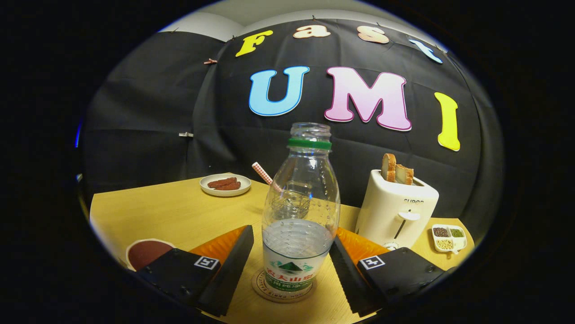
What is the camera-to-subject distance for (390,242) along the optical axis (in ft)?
0.544

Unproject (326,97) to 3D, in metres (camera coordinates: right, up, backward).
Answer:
(0.144, 0.326, -0.524)

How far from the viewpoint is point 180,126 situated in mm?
779

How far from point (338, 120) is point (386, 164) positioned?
333 millimetres

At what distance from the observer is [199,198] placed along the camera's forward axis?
16.39 inches

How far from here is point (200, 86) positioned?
800 mm

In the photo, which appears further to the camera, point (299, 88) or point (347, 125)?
point (299, 88)

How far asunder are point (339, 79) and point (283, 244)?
2.149ft

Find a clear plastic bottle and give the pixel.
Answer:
[300, 211]

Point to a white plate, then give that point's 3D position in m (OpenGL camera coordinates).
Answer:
[226,184], at (-0.253, -0.075, -0.531)

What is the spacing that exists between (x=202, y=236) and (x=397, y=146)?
0.654 metres

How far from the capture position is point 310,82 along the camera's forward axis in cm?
54.2

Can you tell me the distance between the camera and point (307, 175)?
0.098m

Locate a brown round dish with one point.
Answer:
(146, 252)

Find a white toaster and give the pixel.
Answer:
(395, 211)

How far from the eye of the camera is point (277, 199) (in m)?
0.100

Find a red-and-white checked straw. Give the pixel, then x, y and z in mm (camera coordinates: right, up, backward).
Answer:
(263, 173), at (-59, -13, -302)

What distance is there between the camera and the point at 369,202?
225 millimetres

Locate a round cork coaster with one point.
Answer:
(263, 285)

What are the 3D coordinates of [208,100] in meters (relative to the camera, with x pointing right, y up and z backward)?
(-0.606, 0.562, -0.844)

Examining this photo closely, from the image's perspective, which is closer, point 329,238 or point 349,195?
point 329,238

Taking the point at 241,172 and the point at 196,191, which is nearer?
the point at 196,191

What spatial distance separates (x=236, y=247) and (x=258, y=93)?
77.4 cm
